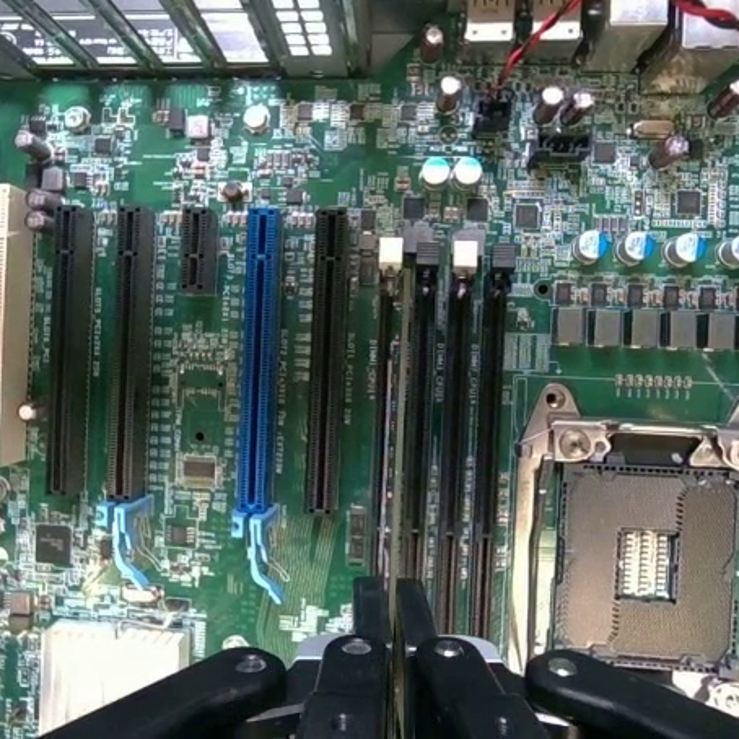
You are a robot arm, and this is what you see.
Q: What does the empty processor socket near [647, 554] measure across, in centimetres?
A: 4.9 cm.
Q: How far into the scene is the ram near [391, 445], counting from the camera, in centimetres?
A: 19.3 cm.
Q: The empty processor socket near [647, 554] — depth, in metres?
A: 0.186 m.
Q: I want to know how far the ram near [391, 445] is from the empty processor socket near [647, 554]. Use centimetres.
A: 8.1 cm.
